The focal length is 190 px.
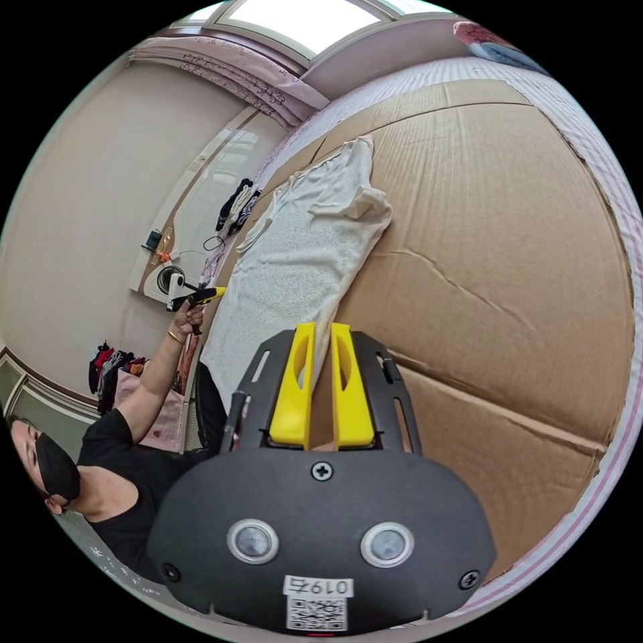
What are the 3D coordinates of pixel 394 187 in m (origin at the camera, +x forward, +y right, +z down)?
(0.251, 0.122, -0.240)

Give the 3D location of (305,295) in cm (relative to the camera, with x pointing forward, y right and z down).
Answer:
(33.1, -3.0, -6.1)

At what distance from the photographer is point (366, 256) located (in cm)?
25.0

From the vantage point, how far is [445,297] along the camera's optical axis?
0.164 metres

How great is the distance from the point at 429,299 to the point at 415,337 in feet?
0.141

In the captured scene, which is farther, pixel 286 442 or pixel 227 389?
pixel 227 389

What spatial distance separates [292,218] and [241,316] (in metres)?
0.336

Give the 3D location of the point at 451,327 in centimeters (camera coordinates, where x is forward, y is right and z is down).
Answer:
(15.4, 12.3, -0.2)

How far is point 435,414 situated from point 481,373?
0.182 feet

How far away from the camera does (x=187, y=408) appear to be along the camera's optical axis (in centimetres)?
142.7

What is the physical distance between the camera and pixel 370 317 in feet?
0.739

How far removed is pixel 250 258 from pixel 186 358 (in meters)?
1.325

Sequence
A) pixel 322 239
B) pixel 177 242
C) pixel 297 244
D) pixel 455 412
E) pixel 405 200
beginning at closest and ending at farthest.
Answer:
1. pixel 455 412
2. pixel 405 200
3. pixel 322 239
4. pixel 297 244
5. pixel 177 242

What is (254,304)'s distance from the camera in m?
0.494

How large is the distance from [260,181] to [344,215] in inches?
62.30

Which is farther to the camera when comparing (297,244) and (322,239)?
(297,244)

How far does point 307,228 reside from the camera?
1.340ft

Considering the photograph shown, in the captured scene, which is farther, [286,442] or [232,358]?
[232,358]

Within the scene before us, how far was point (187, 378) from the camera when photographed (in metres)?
1.382

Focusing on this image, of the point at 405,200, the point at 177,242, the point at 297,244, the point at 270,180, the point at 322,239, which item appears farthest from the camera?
the point at 177,242

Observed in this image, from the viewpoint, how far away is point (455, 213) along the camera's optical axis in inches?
6.64

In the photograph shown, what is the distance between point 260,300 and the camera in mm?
474

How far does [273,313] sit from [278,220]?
1.303 ft
